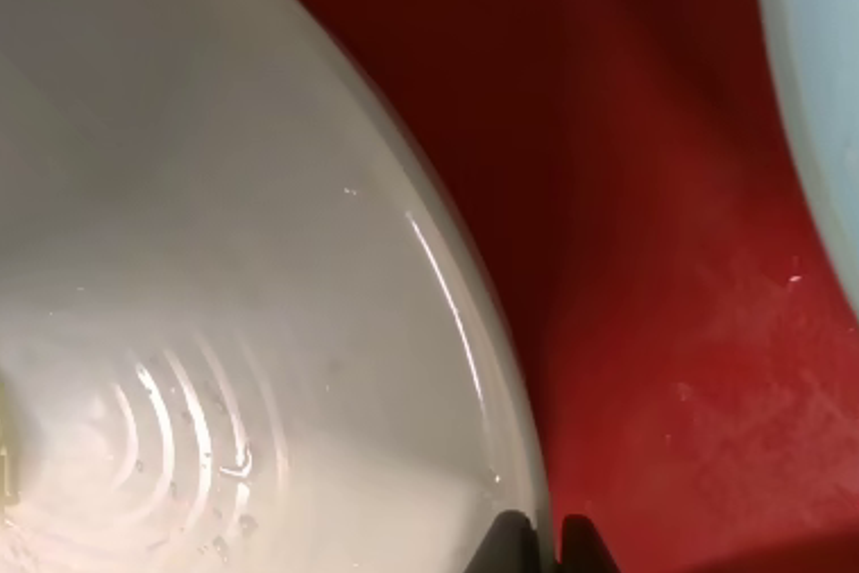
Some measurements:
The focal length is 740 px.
- To line up with the white plate at 166,397, should the gripper sidestep left or right?
- Left.
- Would the gripper's fingertips be past the white plate at 166,397 after a 0.012 m push forward? (yes/no)
- No.
